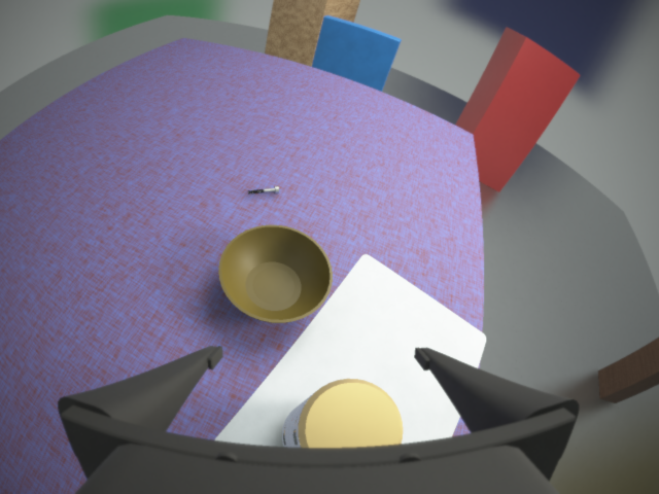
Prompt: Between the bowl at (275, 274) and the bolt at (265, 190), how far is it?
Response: 137 millimeters

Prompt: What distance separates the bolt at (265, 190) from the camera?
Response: 428 millimeters

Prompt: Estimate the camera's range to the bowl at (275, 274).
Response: 356 millimeters

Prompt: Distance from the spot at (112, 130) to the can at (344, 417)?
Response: 594 millimeters

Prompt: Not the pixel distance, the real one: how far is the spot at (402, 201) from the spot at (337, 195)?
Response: 114 millimeters

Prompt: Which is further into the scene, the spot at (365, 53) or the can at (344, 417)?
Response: The spot at (365, 53)

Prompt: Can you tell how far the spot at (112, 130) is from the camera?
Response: 447 millimeters

